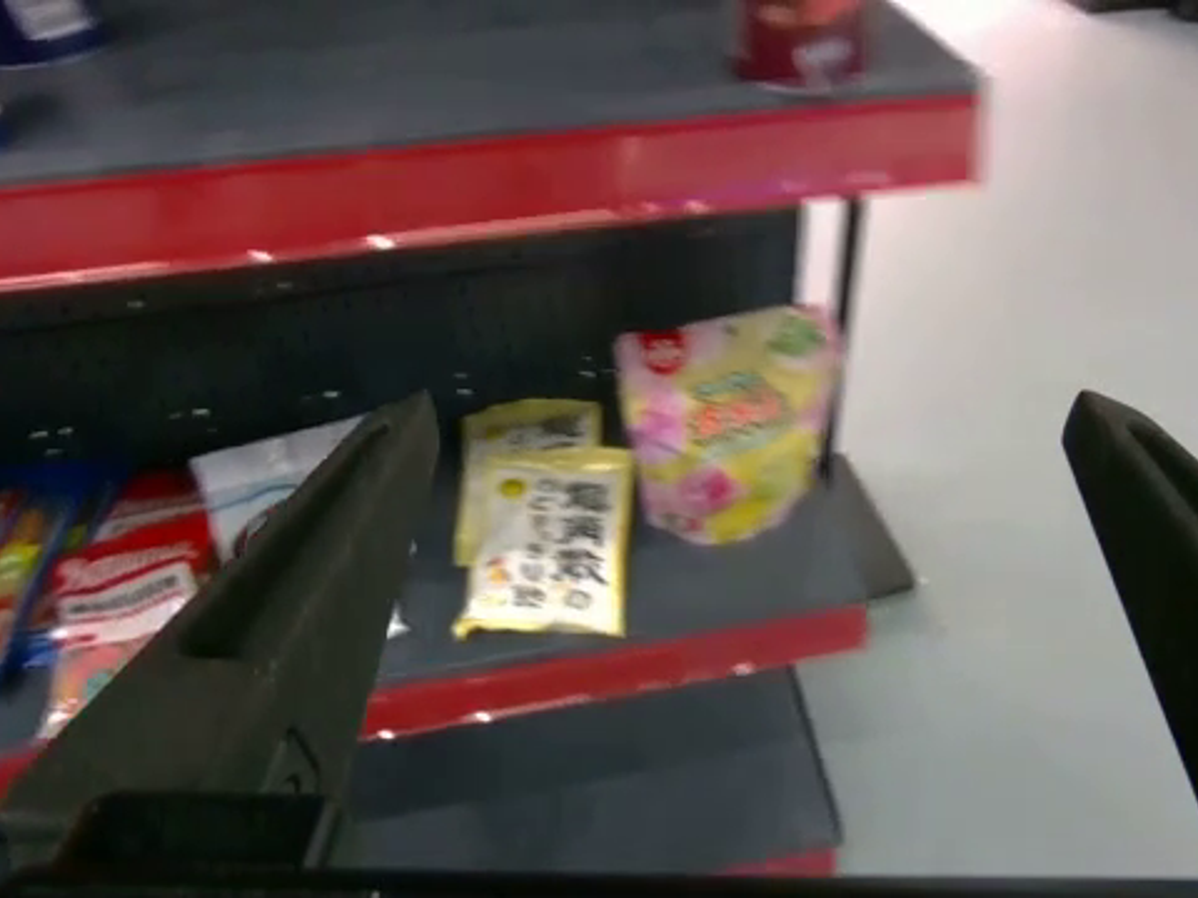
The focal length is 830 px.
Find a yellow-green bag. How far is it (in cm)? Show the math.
Pixel: (732, 420)
Endpoints: (633, 448), (826, 410)
Apparent size = sqrt((826 - 633)^2 + (448 - 410)^2) = 197 px
Physical size ≈ 16.2 cm
Distance = focal length * physical size / apparent size = 830 * 16.2 / 197 = 68.3 cm
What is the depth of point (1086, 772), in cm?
117.3
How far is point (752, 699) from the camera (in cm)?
107.1
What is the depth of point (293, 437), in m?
0.745
